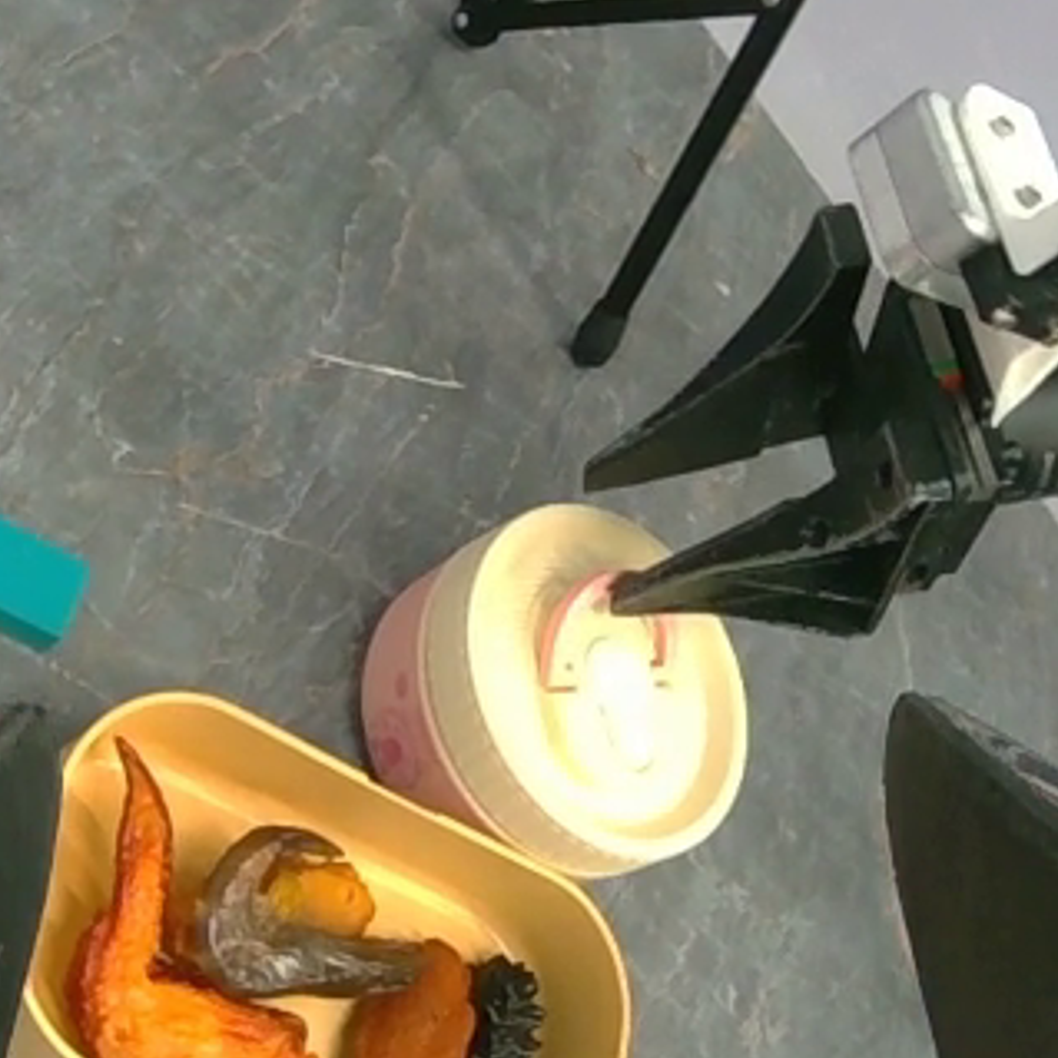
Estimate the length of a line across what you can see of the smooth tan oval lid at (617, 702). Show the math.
Actual span ≈ 10.8 cm
Edges: (524, 516), (680, 827)
Span in the image = √((680 − 524)² + (827 − 516)²) = 348 px
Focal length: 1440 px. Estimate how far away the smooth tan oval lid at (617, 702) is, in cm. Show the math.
Distance from the camera = focal length × actual span ÷ span in the image = 1440 × 10.8 ÷ 348 = 44.7 cm
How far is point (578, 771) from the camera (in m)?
0.43
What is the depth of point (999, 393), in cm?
35.5
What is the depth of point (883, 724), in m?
0.65
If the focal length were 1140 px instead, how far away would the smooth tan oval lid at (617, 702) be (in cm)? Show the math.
Distance from the camera = focal length × actual span ÷ span in the image = 1140 × 10.8 ÷ 348 = 35.4 cm
